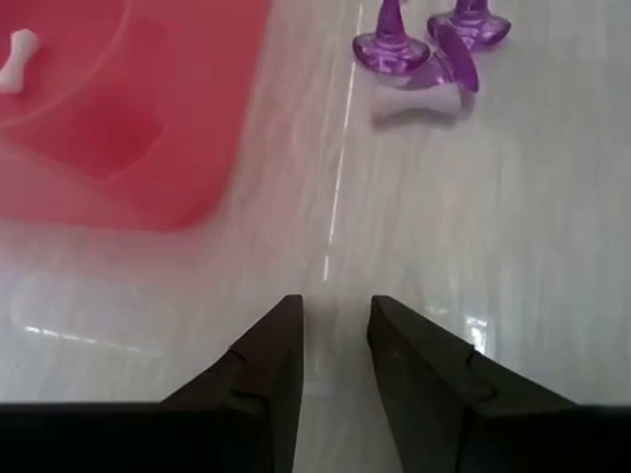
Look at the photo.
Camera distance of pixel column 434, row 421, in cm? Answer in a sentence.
The distance from the camera to pixel column 434, row 421 is 7.0 cm.
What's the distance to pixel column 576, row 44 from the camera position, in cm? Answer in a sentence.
Looking through the camera, pixel column 576, row 44 is about 11.0 cm away.
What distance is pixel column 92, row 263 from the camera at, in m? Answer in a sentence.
Seen from the camera, pixel column 92, row 263 lies at a depth of 0.107 m.
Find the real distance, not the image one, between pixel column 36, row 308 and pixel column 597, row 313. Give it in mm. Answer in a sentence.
The actual distance between pixel column 36, row 308 and pixel column 597, row 313 is close to 132 mm.
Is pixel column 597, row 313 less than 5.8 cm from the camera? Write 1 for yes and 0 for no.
0
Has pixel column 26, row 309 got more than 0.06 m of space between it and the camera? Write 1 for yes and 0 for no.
1
